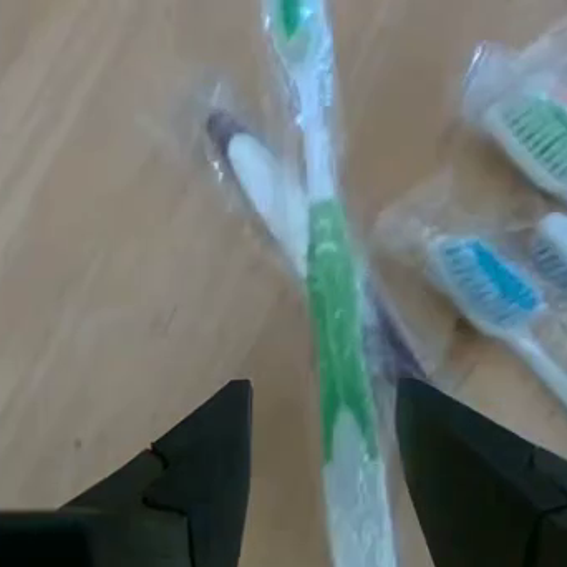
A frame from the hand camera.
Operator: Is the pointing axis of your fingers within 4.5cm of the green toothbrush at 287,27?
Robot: no
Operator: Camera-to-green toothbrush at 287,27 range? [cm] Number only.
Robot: 15.4
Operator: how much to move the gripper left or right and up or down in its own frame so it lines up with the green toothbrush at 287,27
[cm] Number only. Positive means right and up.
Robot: [-0.6, 7.8]
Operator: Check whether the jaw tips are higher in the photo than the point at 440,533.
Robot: yes
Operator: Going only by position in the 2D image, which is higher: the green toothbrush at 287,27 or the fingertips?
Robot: the green toothbrush at 287,27
